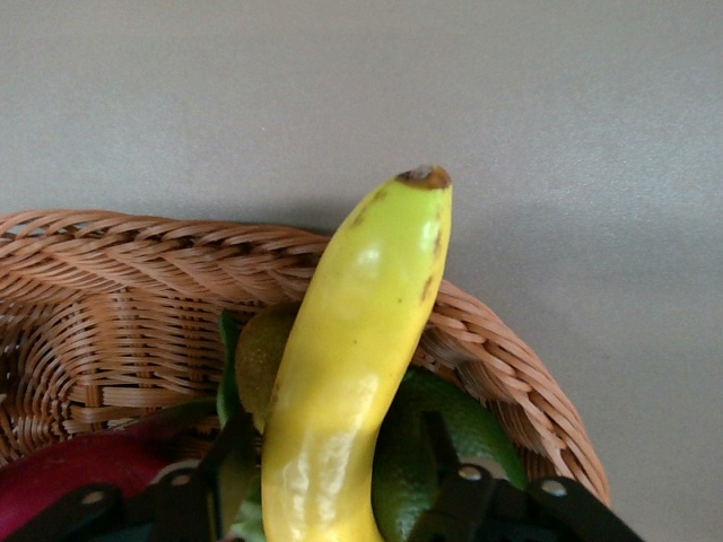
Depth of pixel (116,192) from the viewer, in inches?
9.4
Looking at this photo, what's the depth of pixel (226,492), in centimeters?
12.6
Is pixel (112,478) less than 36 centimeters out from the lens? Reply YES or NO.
YES
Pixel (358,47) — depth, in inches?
8.2
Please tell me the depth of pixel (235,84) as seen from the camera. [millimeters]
219
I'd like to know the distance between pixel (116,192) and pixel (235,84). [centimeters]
8.9
